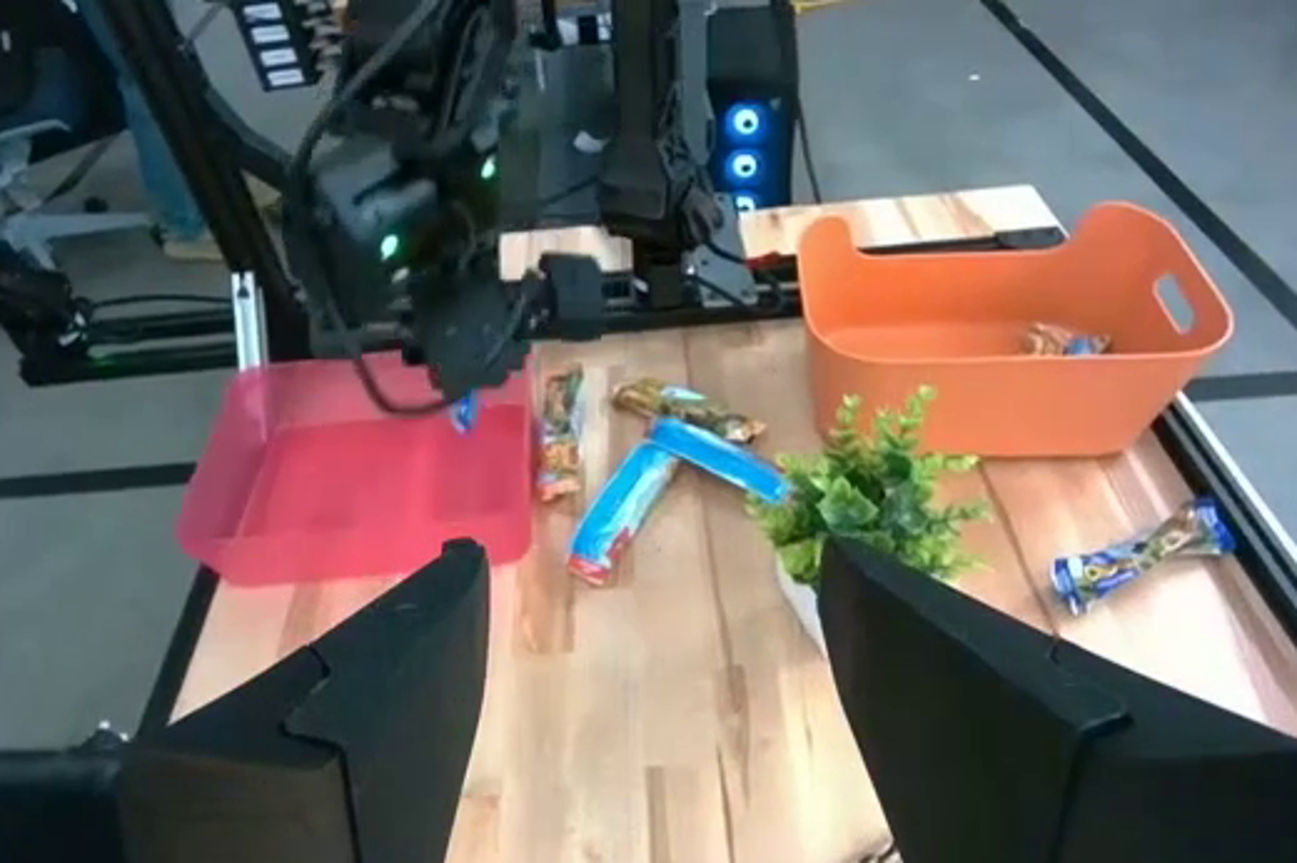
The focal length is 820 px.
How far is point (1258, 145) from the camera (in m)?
2.345
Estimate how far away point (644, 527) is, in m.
0.611
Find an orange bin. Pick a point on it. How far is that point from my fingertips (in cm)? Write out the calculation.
Where the fingertips would meet: pixel (675, 580), depth ≈ 10.9 cm
Orange bin: pixel (919, 320), depth ≈ 71.1 cm
Ahead = object depth - fingertip depth = 71.1 - 10.9 = 60.2 cm
Right of the fingertips ≈ 27.2 cm
Down from the fingertips ≈ -12.5 cm
Total distance = √(ahead² + right² + down²) = √(60.2² + 27.2² + (-12.5)²) = 67.2 cm
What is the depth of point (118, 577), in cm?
169.0
